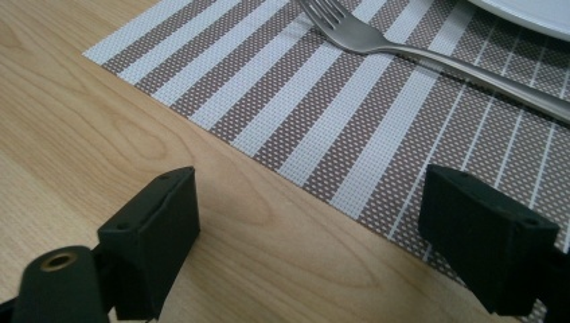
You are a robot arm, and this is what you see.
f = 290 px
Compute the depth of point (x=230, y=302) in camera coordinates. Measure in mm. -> It's 90 millimetres away.
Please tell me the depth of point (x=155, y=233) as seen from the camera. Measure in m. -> Roughly 0.063 metres.
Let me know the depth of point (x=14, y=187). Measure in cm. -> Looks like 10.9 centimetres.
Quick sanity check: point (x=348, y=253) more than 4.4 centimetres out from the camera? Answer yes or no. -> Yes.
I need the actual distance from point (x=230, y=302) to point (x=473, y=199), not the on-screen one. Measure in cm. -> The distance is about 7.3 centimetres.
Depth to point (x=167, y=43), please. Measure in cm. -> Point (x=167, y=43) sits about 14.8 centimetres away.
